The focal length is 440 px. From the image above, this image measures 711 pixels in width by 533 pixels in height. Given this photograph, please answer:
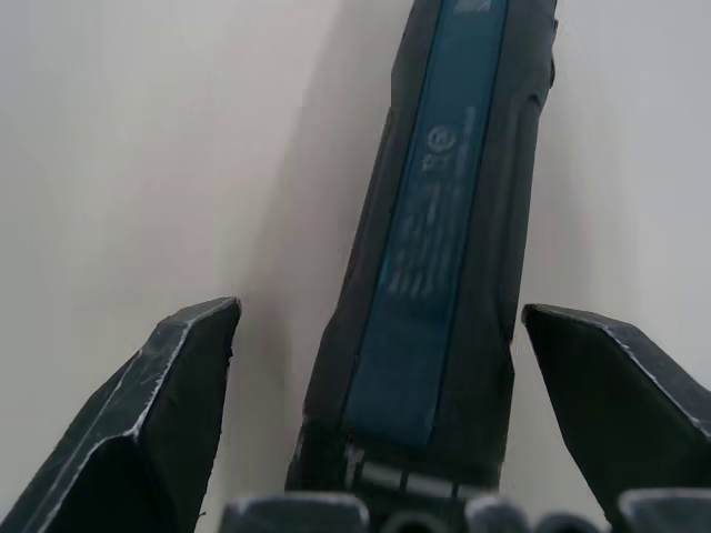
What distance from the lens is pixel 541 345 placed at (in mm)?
92

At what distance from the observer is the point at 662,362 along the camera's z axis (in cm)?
6.7

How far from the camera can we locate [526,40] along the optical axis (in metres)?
0.095

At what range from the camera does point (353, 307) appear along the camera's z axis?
78mm

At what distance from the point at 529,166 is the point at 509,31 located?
0.031m

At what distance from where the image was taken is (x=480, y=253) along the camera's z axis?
0.078m

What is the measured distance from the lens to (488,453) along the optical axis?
71 mm

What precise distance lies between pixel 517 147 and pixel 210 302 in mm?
72

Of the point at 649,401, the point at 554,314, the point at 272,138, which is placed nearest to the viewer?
the point at 649,401

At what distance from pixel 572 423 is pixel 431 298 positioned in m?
0.038

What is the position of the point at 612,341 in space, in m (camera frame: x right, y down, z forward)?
(0.042, 0.012, 0.072)

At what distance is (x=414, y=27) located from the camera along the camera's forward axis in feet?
0.331

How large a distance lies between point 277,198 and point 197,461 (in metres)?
0.067

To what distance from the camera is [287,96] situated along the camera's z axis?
0.126m

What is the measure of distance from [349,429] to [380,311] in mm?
20

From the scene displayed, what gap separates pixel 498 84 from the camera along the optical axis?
8.9 cm

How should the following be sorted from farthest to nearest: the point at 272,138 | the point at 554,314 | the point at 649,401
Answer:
the point at 272,138, the point at 554,314, the point at 649,401

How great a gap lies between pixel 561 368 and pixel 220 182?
93 millimetres

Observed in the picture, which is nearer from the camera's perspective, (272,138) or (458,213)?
(458,213)

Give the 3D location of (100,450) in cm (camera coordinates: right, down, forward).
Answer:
(-3.3, 2.3, 5.5)

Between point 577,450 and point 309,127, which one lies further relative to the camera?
point 309,127

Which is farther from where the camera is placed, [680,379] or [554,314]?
[554,314]

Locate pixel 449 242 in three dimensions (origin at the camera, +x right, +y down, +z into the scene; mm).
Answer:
(16, -4, 78)
